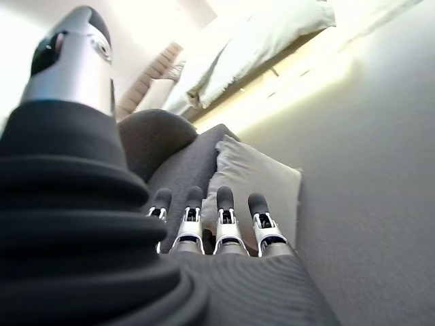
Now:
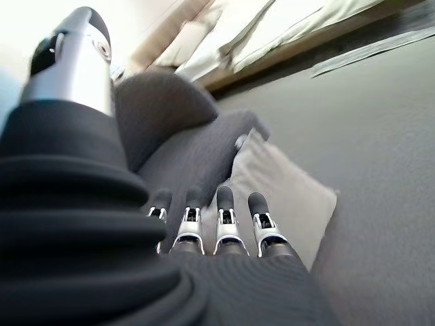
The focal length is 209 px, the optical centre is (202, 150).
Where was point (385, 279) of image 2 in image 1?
[345, 216]
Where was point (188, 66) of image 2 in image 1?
hidden
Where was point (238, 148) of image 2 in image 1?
[219, 150]
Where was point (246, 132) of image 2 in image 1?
[222, 139]
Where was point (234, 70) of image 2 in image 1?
[203, 107]
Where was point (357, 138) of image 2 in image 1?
[304, 131]
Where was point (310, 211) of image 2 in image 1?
[281, 181]
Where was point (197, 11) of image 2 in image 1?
[161, 71]
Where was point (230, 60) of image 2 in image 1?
[198, 100]
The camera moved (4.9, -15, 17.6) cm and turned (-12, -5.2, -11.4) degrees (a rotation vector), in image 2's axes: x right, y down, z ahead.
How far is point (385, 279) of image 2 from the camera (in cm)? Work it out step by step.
Same point in image 1: (345, 216)
Lens distortion: too large to triangulate
Depth: about 52.0 cm
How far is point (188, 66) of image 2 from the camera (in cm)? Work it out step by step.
Same point in image 1: hidden, so can't triangulate
Depth: about 209.8 cm
